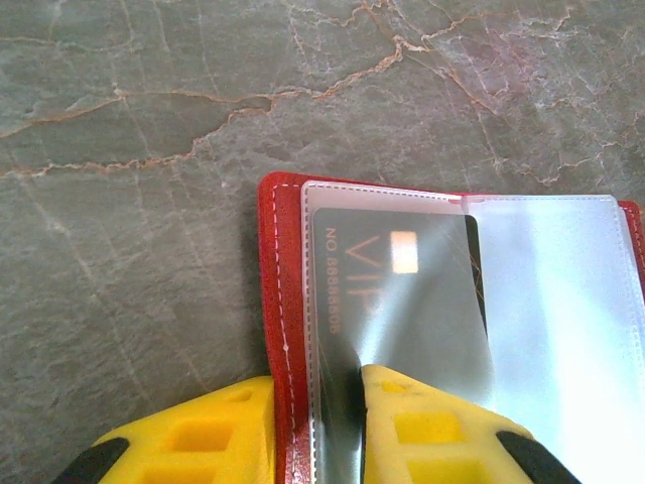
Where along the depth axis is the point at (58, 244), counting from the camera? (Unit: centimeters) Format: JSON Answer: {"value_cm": 8.1}
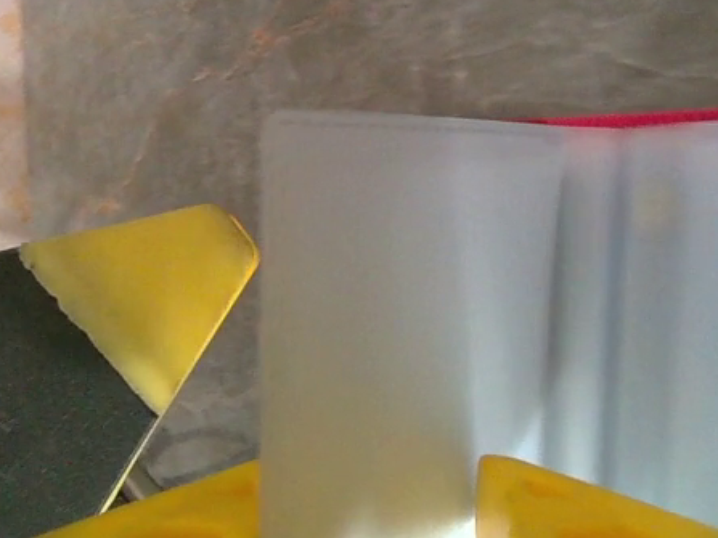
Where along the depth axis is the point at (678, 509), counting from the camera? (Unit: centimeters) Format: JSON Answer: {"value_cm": 9.4}
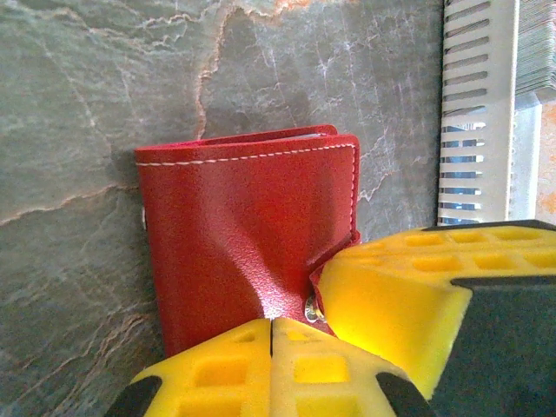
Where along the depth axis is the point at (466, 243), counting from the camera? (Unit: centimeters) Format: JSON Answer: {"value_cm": 9.6}
